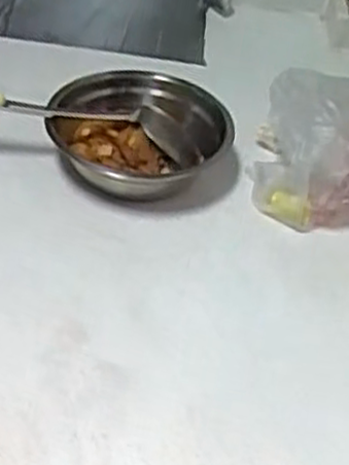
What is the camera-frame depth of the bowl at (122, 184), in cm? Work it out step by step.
Edges: (46, 132), (235, 132)
Actual span parallel to the image plane ≈ 22.7 cm
Span in the image = 235 − 46 = 189 px
Focal length ≈ 760 px
Distance from the camera = focal length × actual span / span in the image = 760 × 22.7 / 189 = 91.3 cm
